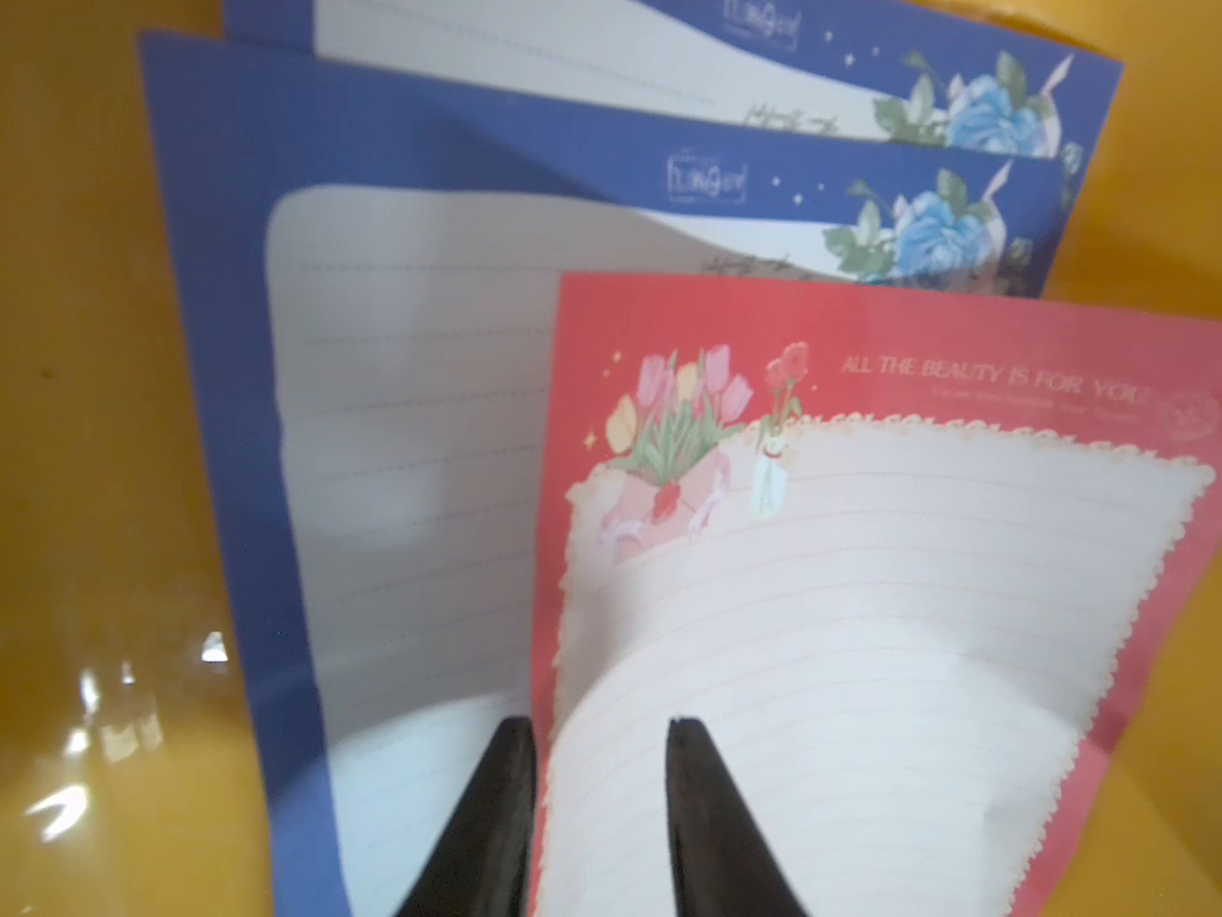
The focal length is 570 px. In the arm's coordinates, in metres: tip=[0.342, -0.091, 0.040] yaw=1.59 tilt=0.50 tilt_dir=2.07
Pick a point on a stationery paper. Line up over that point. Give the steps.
Stationery paper: at (889, 506)
Spot straight below the gripper: (566, 693)
Gap right in the picture ≈ 0.071 m
Gap up in the picture ≈ 0.026 m
Picture right, in the arm's axes = (cos(yaw), sin(yaw)) = (cos(1.59), sin(1.59)) = (-0.019, 1.000)
Picture up, in the arm's axes = (-sin(yaw), cos(yaw)) = (-1.000, -0.019)
Move = gap right × picture right + gap up × picture up = 0.071 × (-0.019, 1.000) + 0.026 × (-1.000, -0.019) = (-0.027, 0.071) m
New position = tip + move = (0.342, -0.091) + (-0.027, 0.071) = (0.315, -0.020) m
Distance to move = √((-0.027)² + 0.071²) = 0.076 m
Lined up to begin with (within 0.02 m)? 0.076 ≥ 0.02, so no
